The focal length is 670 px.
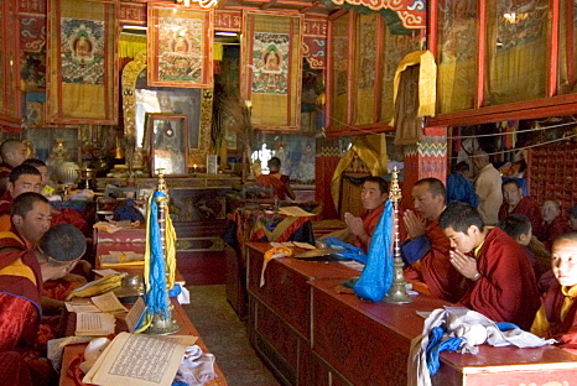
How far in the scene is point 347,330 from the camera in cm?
399

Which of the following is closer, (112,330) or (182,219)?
(112,330)

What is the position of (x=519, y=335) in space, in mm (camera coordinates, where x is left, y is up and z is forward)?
(-1027, -637, 3022)

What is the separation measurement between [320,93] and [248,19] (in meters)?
3.49

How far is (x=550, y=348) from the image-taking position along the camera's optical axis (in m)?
3.01

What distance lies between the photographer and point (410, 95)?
6.72m

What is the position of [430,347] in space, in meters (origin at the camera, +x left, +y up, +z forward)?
(-0.61, -0.67, 2.93)

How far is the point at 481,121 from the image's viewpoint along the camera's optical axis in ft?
18.4

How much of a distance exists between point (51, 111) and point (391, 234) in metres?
6.69

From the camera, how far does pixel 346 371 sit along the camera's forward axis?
13.1ft

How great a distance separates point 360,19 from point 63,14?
4060mm

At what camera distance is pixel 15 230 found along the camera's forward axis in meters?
4.44

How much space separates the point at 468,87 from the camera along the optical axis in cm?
567

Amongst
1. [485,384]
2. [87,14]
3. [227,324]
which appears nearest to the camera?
[485,384]

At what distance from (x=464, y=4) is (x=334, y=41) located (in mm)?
4235

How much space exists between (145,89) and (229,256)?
5740 millimetres

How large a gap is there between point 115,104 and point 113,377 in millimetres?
7627

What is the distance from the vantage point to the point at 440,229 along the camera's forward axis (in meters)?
5.19

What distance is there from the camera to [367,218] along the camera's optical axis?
6.43m

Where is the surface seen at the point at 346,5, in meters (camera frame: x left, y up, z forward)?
(-0.52, 1.71, 6.14)

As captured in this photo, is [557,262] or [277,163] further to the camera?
[277,163]

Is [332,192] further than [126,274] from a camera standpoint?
Yes

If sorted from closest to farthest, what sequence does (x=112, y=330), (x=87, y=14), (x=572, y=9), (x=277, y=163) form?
(x=112, y=330) < (x=572, y=9) < (x=87, y=14) < (x=277, y=163)
